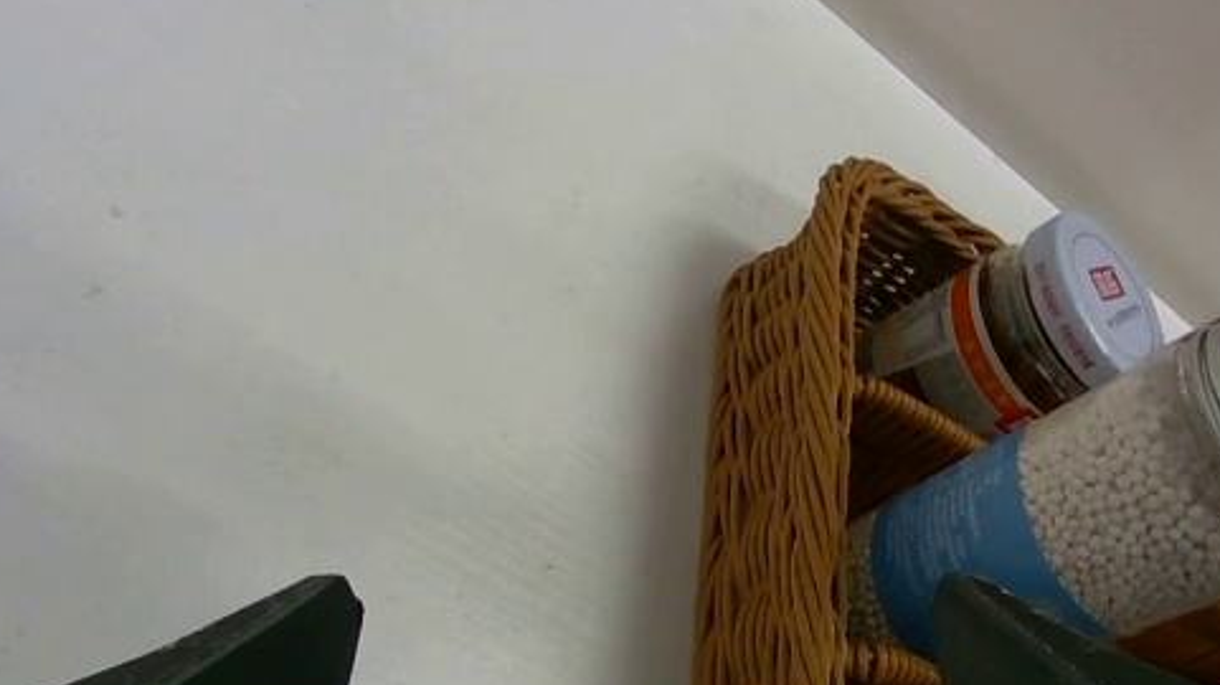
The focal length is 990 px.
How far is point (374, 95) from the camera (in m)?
0.306
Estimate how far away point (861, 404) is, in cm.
29.2
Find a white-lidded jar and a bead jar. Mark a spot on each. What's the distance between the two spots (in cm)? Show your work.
White-lidded jar: at (1053, 315), depth ~ 29.4 cm
Bead jar: at (1216, 473), depth ~ 20.6 cm
Gap in the image plane ~ 4.8 cm
Depth gap = 29.4 - 20.6 = 8.8 cm
Distance = sqrt(gap in the image plane**2 + depth gap**2) = sqrt(4.8**2 + 8.8**2) = 10.0 cm
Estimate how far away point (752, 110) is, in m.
0.424
